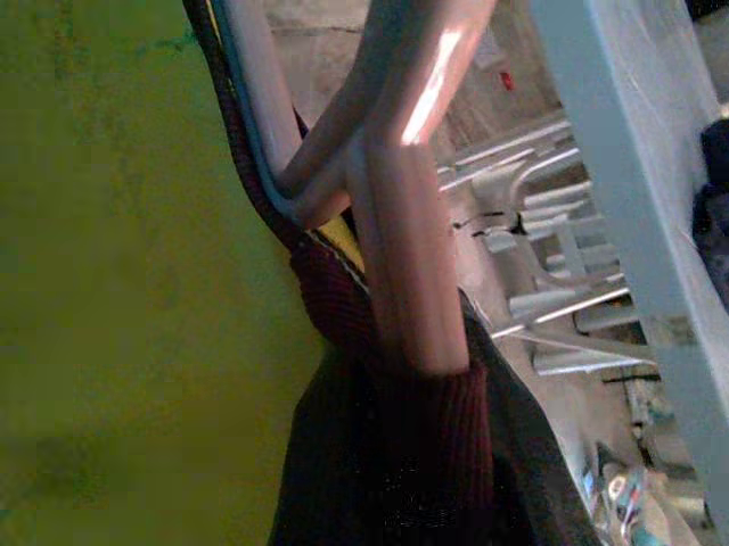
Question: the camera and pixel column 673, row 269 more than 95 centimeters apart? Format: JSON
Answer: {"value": false}

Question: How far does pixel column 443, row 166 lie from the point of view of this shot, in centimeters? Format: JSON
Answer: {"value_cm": 94.0}

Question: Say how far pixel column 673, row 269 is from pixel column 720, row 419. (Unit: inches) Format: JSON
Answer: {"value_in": 6.2}

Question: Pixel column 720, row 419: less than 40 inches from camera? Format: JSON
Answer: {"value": true}

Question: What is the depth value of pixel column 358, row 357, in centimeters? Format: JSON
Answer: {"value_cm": 6.6}

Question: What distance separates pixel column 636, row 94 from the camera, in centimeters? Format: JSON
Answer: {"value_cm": 42.3}

